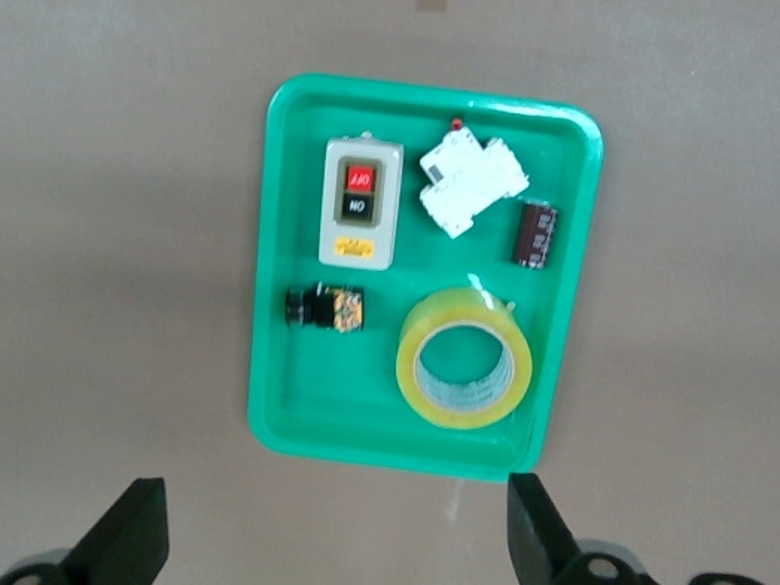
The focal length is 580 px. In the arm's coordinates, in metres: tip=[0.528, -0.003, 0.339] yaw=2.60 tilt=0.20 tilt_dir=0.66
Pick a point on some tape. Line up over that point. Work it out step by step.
Tape: at (463, 359)
Going straight down, the gripper lands at: (390, 244)
Gap right in the image ≈ 0.063 m
Gap up in the image ≈ -0.118 m
Image right, in the arm's axes = (cos(yaw), sin(yaw)) = (cos(2.60), sin(2.60)) = (-0.857, 0.516)
Image up, in the arm's axes = (-sin(yaw), cos(yaw)) = (-0.516, -0.857)
Move = gap right × image right + gap up × image up = 0.063 × (-0.857, 0.516) + (-0.118) × (-0.516, -0.857) = (0.007, 0.134) m
New position = tip + move = (0.528, -0.003) + (0.007, 0.134) = (0.535, 0.131) m
Distance to move = √(0.007² + 0.134²) = 0.134 m
Lined up before moving (within 0.02 m)? 0.134 ≥ 0.02, so no
